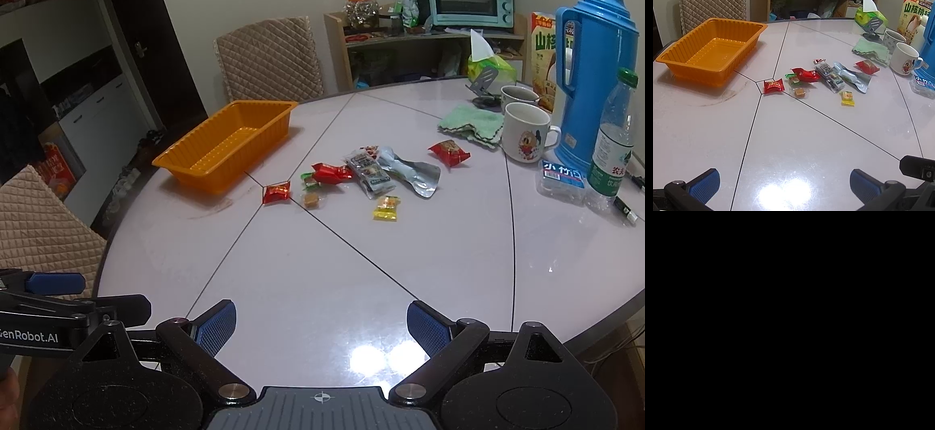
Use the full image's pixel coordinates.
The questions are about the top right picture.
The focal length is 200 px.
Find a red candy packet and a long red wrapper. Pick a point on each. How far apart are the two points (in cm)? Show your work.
Red candy packet: pixel (773, 86), depth ~ 44.3 cm
Long red wrapper: pixel (805, 75), depth ~ 45.3 cm
Offset in the image plane ~ 7.9 cm
Depth offset = 45.3 - 44.3 = 1.0 cm
Straight-line distance = sqrt(offset in the image plane**2 + depth offset**2) = sqrt(7.9**2 + 1.0**2) = 8.0 cm
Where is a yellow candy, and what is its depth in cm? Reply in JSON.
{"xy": [847, 98], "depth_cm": 44.4}
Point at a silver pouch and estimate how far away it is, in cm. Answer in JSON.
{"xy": [854, 78], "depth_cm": 48.5}
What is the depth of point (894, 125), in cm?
42.0
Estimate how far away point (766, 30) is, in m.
0.667
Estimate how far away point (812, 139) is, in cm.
38.1
